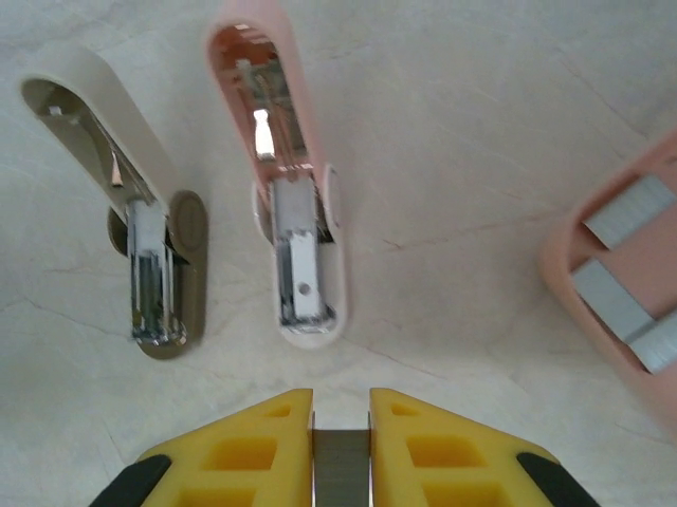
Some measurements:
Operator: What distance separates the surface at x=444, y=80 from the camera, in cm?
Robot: approx. 15.7 cm
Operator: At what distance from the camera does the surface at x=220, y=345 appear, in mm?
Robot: approx. 167 mm
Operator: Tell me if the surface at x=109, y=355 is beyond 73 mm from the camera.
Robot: yes
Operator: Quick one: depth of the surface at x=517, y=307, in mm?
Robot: approx. 148 mm
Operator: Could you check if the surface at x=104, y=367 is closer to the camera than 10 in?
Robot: yes
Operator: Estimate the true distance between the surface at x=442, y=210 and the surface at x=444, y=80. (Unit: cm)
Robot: approx. 5.0 cm
